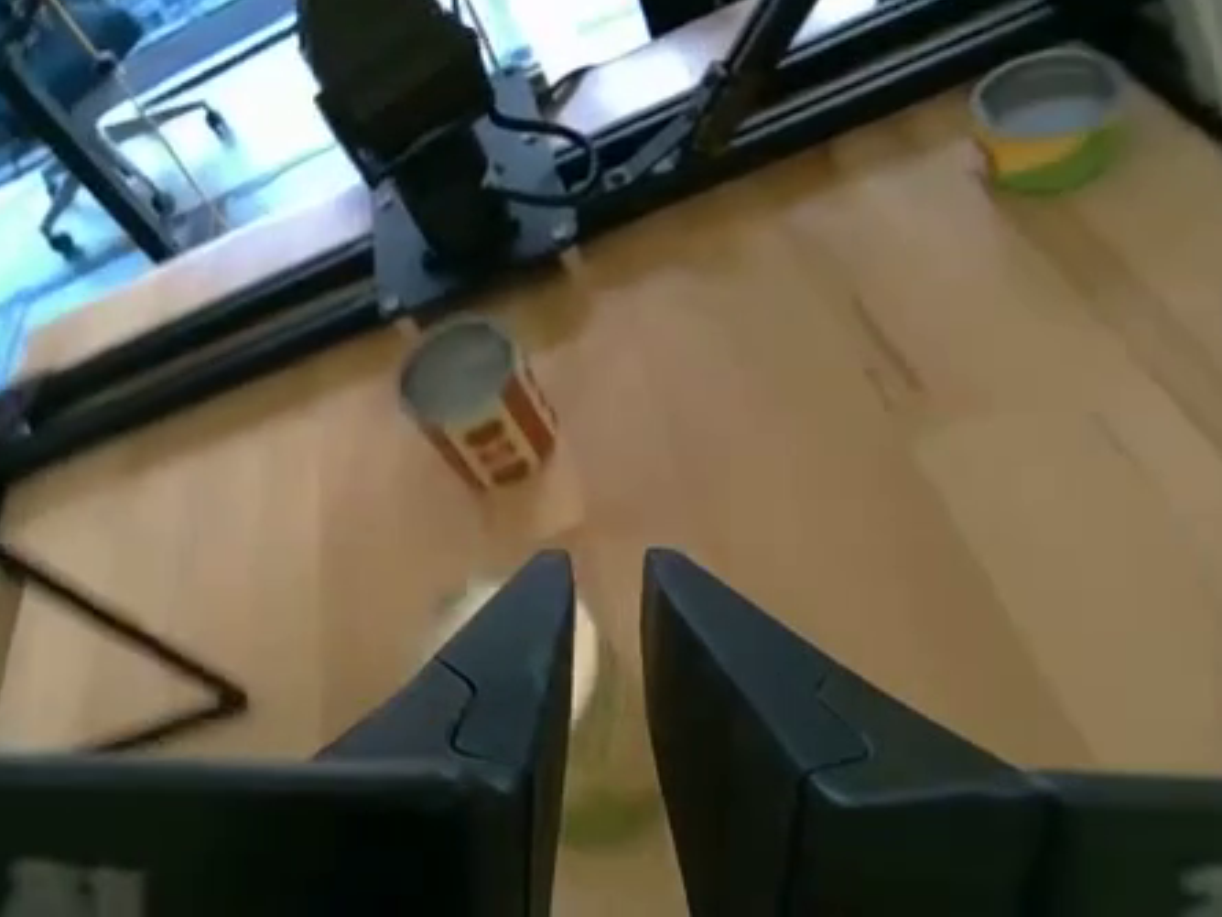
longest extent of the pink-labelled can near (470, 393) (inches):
3.4
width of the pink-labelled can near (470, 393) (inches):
2.3
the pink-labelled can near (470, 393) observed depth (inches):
16.4
